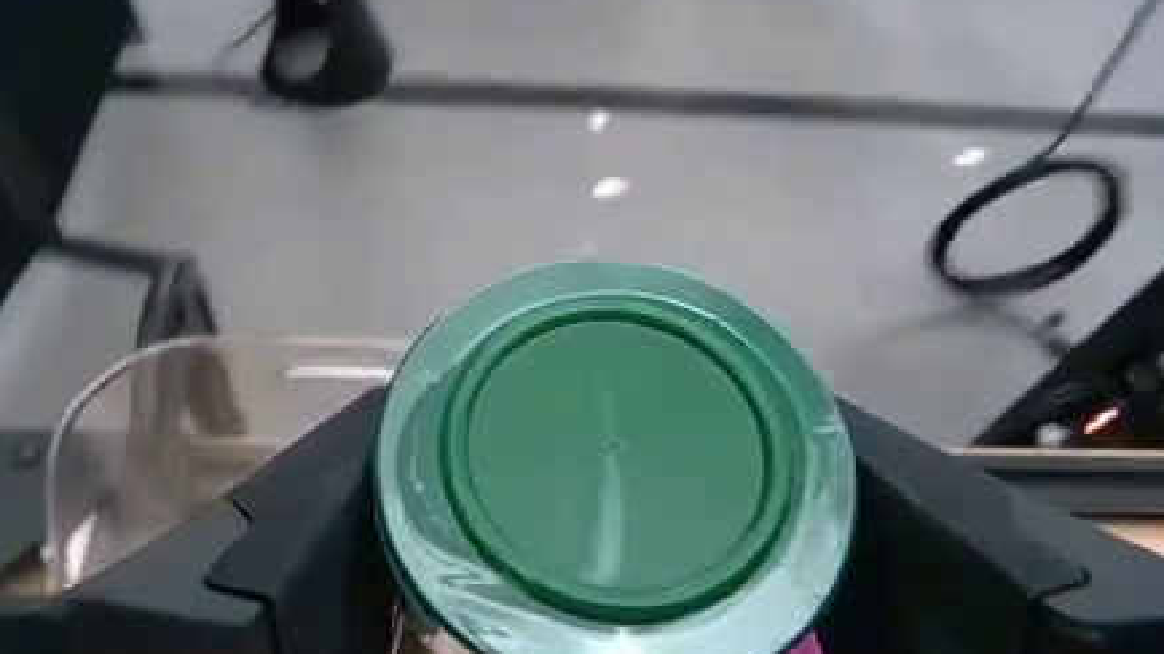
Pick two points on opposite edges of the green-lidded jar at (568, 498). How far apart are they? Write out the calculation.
Real size ≈ 4.3 cm
Edge pixels: (379, 498), (854, 498)
Size in pixels = 854 − 379 = 475 px
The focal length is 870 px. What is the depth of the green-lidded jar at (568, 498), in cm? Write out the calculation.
Distance from the camera = focal length × real size ÷ size in pixels = 870 × 4.3 ÷ 475 = 7.9 cm
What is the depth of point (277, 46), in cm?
169.3
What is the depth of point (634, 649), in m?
0.070
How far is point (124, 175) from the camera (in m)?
1.570
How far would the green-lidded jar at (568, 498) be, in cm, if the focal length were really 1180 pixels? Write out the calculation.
Distance from the camera = focal length × real size ÷ size in pixels = 1180 × 4.3 ÷ 475 = 10.7 cm
